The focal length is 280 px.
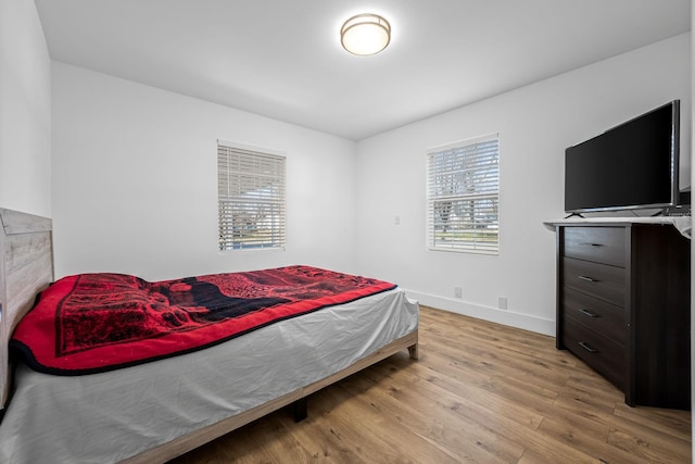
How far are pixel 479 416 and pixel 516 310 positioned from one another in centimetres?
177

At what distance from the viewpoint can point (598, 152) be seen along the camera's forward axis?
220 centimetres

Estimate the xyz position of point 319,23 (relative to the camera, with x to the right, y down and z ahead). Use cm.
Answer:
(-20, -148, 199)

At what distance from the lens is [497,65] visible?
2543mm

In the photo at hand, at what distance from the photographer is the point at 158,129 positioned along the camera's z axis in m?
2.94

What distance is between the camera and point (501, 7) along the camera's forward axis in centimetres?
185

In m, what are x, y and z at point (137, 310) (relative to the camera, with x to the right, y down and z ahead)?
(-1.00, 0.37, 1.34)

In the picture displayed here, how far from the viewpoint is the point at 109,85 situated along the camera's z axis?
2672mm

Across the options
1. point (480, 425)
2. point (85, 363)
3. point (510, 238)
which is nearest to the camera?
point (85, 363)

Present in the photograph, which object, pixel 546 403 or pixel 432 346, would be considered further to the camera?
pixel 432 346

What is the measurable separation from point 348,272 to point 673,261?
144 inches

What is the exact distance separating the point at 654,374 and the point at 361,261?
11.6 feet

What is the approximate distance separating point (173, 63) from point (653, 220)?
3.68 metres

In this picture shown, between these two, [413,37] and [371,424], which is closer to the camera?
[371,424]

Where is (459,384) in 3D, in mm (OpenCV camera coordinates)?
(791, 1070, 1976)

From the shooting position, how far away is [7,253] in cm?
108

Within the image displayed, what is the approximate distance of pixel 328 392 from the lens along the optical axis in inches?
74.6

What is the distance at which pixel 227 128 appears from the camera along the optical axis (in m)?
3.41

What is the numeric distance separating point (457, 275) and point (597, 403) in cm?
189

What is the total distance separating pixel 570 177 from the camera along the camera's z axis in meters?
2.51

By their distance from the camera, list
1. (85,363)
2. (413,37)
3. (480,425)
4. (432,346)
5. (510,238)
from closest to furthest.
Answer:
1. (85,363)
2. (480,425)
3. (413,37)
4. (432,346)
5. (510,238)

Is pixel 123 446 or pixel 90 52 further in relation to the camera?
pixel 90 52

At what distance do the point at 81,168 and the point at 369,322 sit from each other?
2892 millimetres
